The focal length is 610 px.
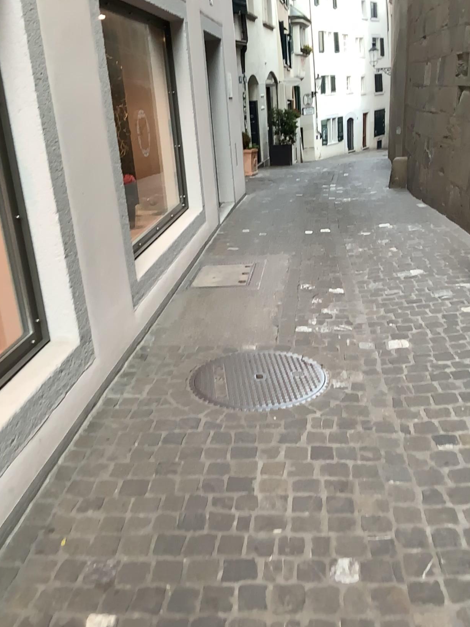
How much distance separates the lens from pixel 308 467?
2.44 metres

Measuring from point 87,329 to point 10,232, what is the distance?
58 centimetres

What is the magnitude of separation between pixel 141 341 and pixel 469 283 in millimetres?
2312

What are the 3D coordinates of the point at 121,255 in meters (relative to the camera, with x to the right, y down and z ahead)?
(-0.64, -0.33, 3.45)

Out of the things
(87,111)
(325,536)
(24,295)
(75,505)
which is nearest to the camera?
(325,536)

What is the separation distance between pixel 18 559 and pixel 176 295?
107 inches

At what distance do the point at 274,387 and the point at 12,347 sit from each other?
126 cm

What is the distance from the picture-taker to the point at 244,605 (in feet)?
6.01

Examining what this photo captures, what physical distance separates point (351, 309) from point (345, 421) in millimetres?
1466

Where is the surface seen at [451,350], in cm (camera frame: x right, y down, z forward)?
(118, 20, 332)

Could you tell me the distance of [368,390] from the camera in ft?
9.90

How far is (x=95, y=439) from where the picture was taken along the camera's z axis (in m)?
2.75

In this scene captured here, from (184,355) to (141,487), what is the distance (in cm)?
124

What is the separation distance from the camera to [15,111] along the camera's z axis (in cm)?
252

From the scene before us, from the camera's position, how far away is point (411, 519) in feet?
6.93

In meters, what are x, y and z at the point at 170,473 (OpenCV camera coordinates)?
(-0.26, 0.64, 2.47)

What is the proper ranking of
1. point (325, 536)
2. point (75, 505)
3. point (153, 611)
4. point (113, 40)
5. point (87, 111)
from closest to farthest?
1. point (153, 611)
2. point (325, 536)
3. point (75, 505)
4. point (87, 111)
5. point (113, 40)

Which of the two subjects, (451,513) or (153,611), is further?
(451,513)

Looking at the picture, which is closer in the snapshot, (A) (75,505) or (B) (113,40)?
(A) (75,505)

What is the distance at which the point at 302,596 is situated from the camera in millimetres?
1839

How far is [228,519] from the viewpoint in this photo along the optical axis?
219cm

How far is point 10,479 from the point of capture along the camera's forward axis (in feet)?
7.17
